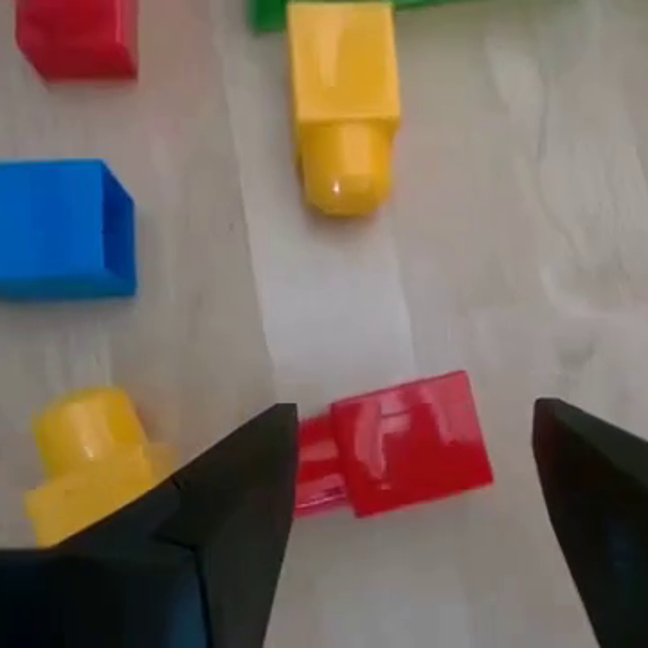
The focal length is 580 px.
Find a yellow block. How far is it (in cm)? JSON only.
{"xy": [342, 47], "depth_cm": 16.3}
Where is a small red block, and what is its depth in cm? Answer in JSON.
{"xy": [74, 33], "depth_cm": 16.7}
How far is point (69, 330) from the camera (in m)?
0.172
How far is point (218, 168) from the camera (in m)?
0.185
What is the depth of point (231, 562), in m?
0.070
